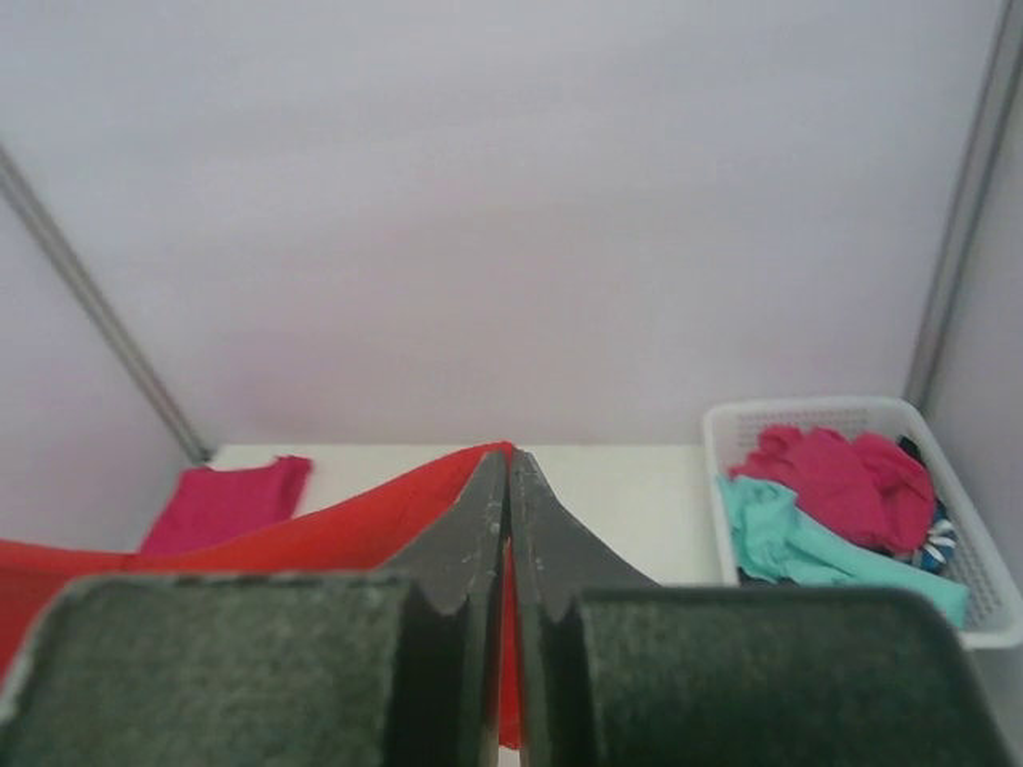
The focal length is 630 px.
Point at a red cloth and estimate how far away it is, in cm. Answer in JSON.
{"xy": [860, 486], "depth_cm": 72.0}
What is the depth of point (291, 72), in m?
0.71
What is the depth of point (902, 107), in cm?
61.7
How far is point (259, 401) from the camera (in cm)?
109.6
